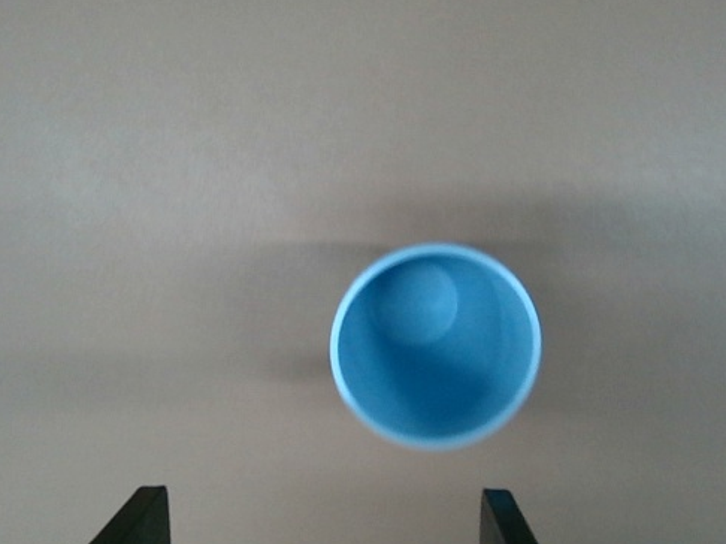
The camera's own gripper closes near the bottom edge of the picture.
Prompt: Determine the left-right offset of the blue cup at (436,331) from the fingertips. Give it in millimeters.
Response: 51 mm to the right or so.

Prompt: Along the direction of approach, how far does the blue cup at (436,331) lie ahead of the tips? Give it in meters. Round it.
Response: About 0.15 m, forward only.

